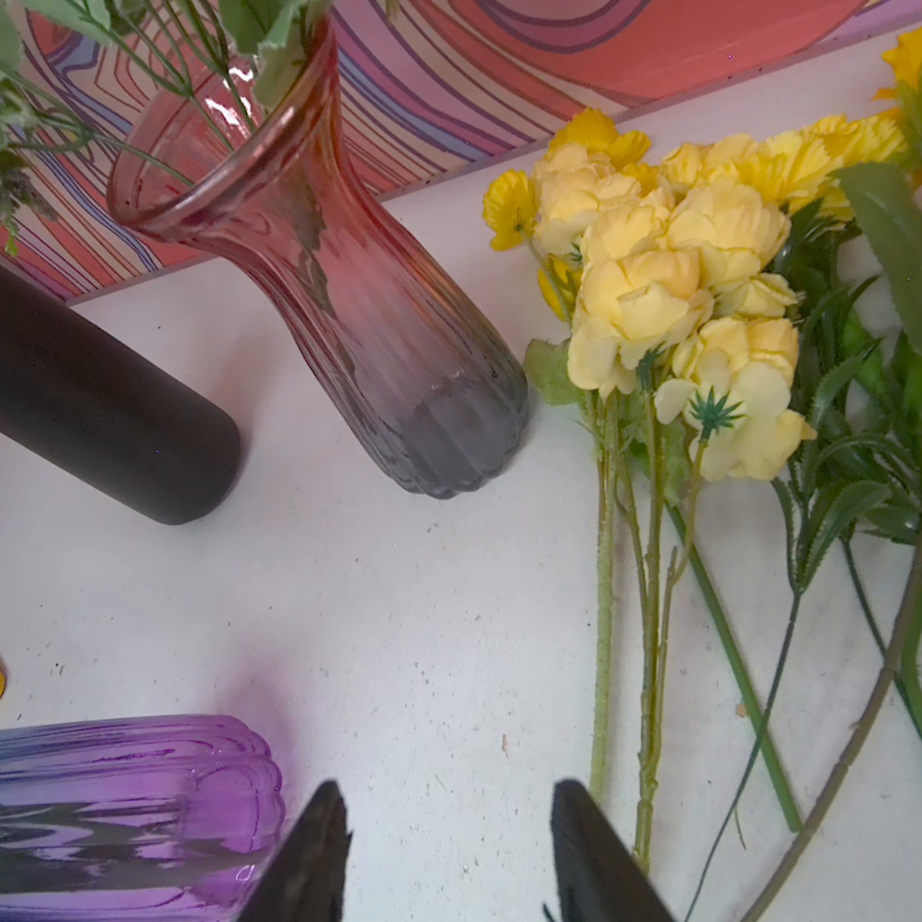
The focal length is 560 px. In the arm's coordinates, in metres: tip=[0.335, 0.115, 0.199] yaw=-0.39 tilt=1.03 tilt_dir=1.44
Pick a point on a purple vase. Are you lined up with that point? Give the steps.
Purple vase: at (415, 366)
Where the gripper would land if it went straight down: (619, 824)
Error right in the picture ≈ -0.056 m
Error up in the picture ≈ 0.184 m
Picture right, in the arm's axes = (cos(yaw), sin(yaw)) = (cos(-0.39), sin(-0.39)) = (0.925, -0.380)
Picture up, in the arm's axes = (-sin(yaw), cos(yaw)) = (0.380, 0.925)
Move = error right * picture right + error up * picture up = -0.056 * (0.925, -0.380) + 0.184 * (0.380, 0.925) = (0.018, 0.191) m
New position = tip + move = (0.335, 0.115) + (0.018, 0.191) = (0.353, 0.306) m
Length of the move = sqrt(0.018^2 + 0.191^2) = 0.192 m
Lined up (within 0.02 m)? 0.192 >= 0.02, so no
